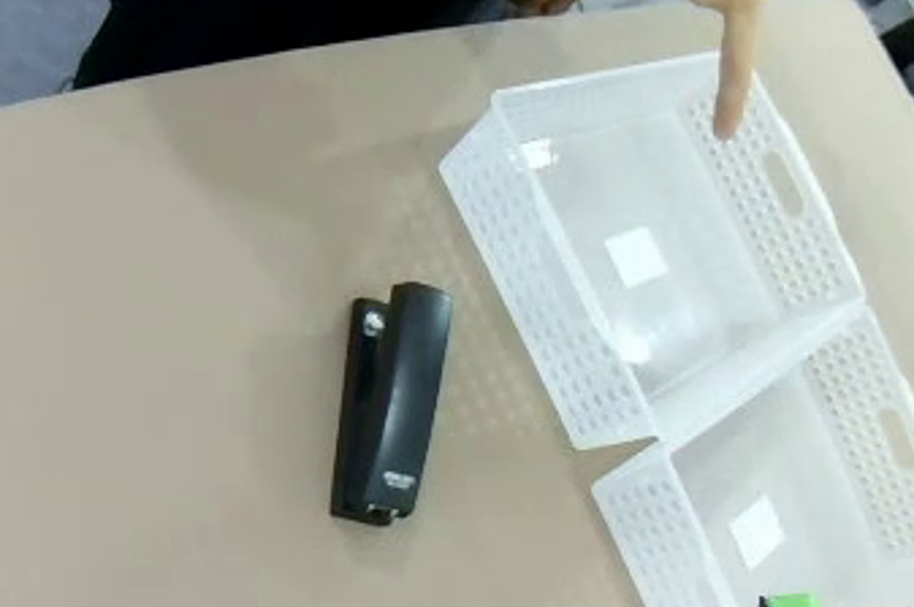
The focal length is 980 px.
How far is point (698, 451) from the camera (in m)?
0.628
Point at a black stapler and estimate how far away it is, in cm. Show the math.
Position in the image: (397, 342)
Edges: (374, 524), (405, 282)
Apparent size = sqrt((405 - 374)**2 + (524 - 282)**2) = 244 px
Actual size ~ 11.8 cm
Depth = focal length * actual size / apparent size = 980 * 11.8 / 244 = 47.4 cm
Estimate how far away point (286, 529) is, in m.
0.463
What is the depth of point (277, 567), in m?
0.455
